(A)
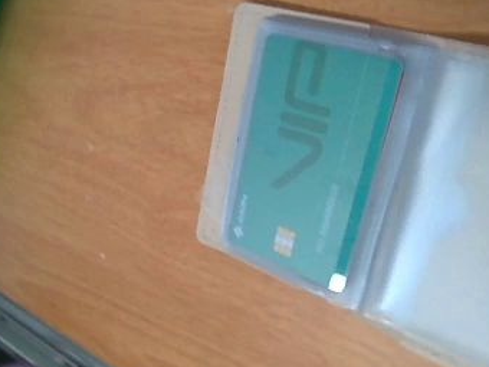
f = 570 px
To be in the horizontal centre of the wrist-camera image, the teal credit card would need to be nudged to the left.
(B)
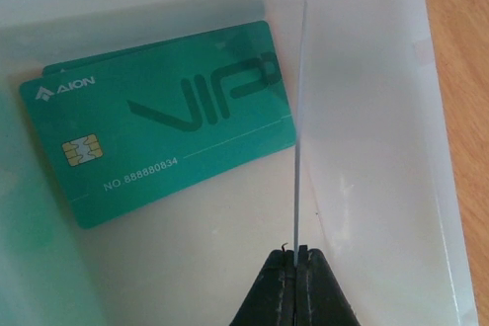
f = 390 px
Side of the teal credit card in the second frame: left.
